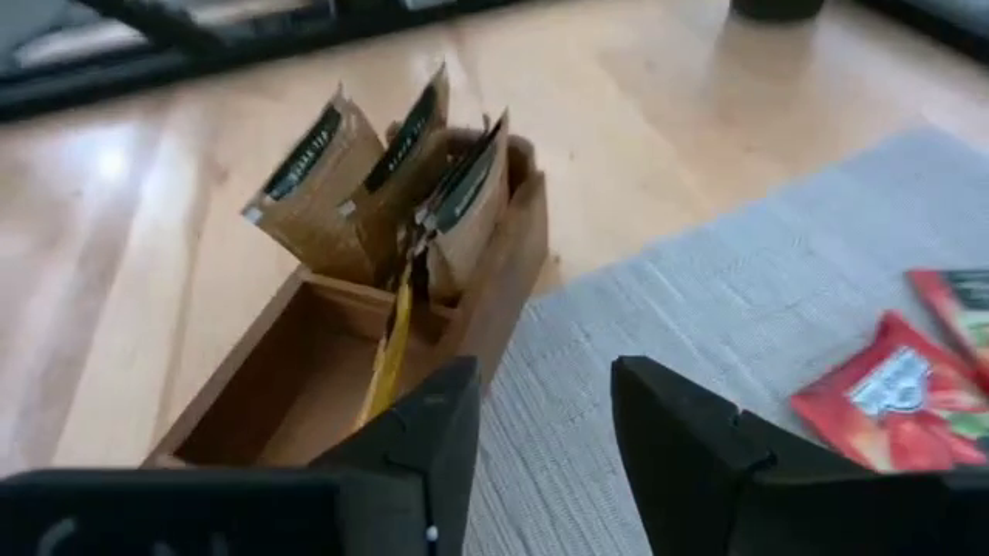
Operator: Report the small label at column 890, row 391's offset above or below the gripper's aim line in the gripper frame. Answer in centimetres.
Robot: down: 4.3
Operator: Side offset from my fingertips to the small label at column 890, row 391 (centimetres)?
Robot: right: 12.9
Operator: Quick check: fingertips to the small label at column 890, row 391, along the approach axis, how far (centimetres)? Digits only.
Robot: 5.6
